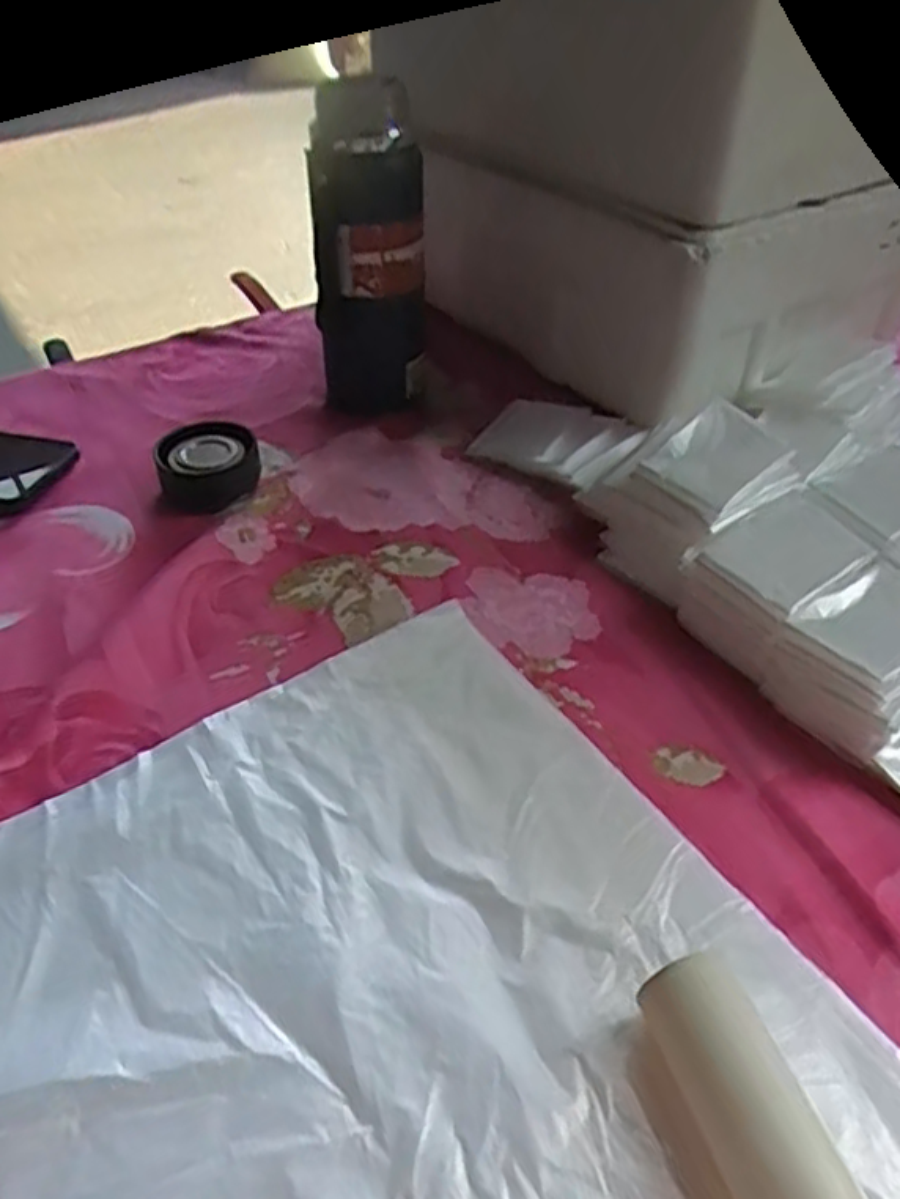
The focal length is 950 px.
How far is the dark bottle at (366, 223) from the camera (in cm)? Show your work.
Edge pixels: (359, 75), (381, 414)
Physical size ≈ 23.7 cm
Size in the image = √((381 - 359)² + (414 - 75)²) = 340 px
Depth = focal length × physical size / size in the image = 950 × 23.7 / 340 = 66.2 cm
